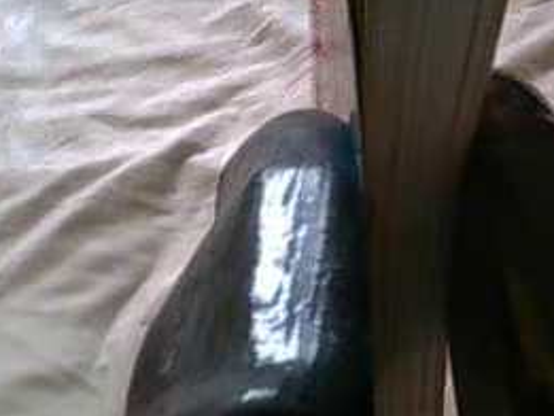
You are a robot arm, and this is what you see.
> From the camera, how far is point column 236, row 22, in cm? Use a full sentence.
From the look of it, point column 236, row 22 is 58.7 centimetres from the camera.
> If I'm looking through this camera, how far away is point column 66, row 113, in cm? Use a full sentence.
Point column 66, row 113 has a depth from the camera of 57.0 centimetres.
> Give the depth of point column 56, row 145 relative to the camera. Use cm. Answer in a sentence.
The camera's distance to point column 56, row 145 comes out to 55.0 centimetres.
> Can you tell me whether point column 128, row 130 or point column 5, row 378 is closer to the camera? Use a full sentence.
Out of point column 128, row 130 and point column 5, row 378, closest to the camera is point column 5, row 378.
> Find the distance between point column 236, row 22 and point column 66, row 113. Use cm. Use a full sentence.
The vector from point column 236, row 22 to point column 66, row 113 has a length of 12.8 centimetres.
> Of point column 525, row 56 and point column 77, row 130, which sits deeper in the scene? Use a full sentence.
Between point column 525, row 56 and point column 77, row 130, the greater distance from the camera belongs to point column 77, row 130.
> Using depth, how far is point column 5, row 378 from point column 128, row 130, in cm? Use a full sentence.
Going straight from point column 5, row 378 to point column 128, row 130 covers 17.2 centimetres.
